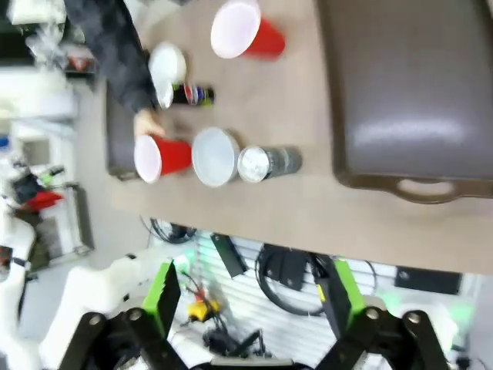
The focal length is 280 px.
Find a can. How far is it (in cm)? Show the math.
Pixel: (260, 163)
Edges: (269, 148), (269, 177)
Size in pixels = 177 - 148 = 29 px
True size ~ 4.3 cm
Depth = focal length * true size / size in pixels = 280 * 4.3 / 29 = 41.5 cm
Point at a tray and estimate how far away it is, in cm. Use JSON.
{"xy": [410, 62], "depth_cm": 32.9}
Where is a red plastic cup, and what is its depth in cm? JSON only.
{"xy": [240, 32], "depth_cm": 39.0}
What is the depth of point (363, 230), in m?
0.425
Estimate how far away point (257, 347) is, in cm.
80.4
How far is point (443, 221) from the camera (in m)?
0.344
